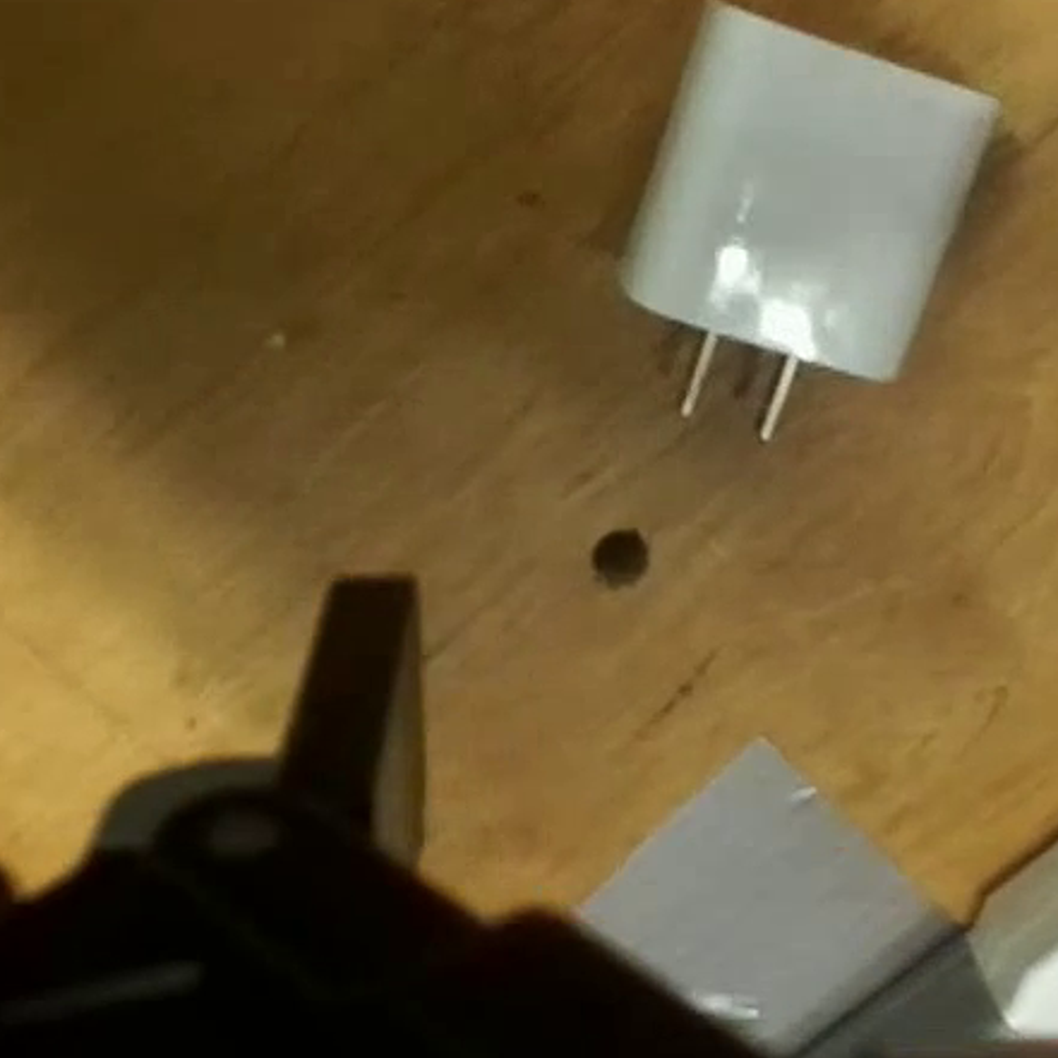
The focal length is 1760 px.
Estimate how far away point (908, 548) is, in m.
0.288
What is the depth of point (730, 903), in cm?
31.1
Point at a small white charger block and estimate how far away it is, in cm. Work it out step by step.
Location: (804, 195)
Opposite edges: (649, 190), (930, 287)
Size in pixels = √((930 - 649)² + (287 - 190)²) = 297 px
Physical size ≈ 4.2 cm
Depth = focal length · physical size / size in pixels = 1760 · 4.2 / 297 = 24.9 cm
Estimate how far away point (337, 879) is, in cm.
10.3
